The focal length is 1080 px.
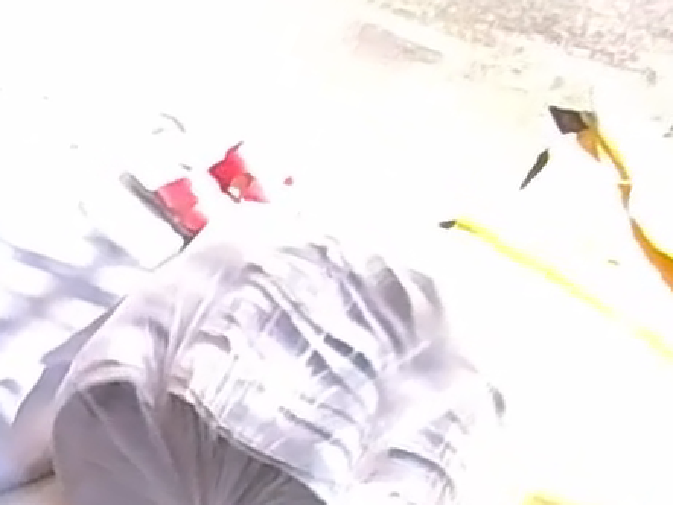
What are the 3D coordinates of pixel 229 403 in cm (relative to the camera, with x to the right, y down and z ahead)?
(-10.0, 14.1, 98.7)

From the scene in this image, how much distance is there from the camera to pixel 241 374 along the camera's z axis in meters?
1.004

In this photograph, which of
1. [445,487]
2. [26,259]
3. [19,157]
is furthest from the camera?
[19,157]

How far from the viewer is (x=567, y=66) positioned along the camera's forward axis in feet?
6.928

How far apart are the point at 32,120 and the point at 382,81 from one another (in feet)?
2.038

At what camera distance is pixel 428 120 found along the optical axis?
1.874m

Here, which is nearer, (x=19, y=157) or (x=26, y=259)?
(x=26, y=259)

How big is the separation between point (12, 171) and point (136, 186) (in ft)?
0.587

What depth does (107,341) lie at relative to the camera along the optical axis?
1096mm

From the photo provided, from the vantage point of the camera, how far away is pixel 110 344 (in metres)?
1.092

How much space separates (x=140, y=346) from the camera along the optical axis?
3.553 ft

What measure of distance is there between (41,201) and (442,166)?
64.7 centimetres

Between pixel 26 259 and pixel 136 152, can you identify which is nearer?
pixel 26 259

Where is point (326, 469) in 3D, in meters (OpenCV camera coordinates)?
(-0.009, 0.195, 0.956)

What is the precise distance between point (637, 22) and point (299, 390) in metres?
1.535

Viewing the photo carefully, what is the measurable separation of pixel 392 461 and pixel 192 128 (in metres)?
0.889

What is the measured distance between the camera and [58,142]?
1.639 metres

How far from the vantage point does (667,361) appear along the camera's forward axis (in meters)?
1.579

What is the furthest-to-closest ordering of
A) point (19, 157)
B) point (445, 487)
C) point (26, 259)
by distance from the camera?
point (19, 157) > point (26, 259) > point (445, 487)

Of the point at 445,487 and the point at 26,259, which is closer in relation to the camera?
the point at 445,487

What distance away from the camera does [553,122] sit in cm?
192.7

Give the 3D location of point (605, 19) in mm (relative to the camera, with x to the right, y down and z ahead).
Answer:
(526, -454, 2258)

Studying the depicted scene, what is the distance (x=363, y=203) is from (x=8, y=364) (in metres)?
0.571
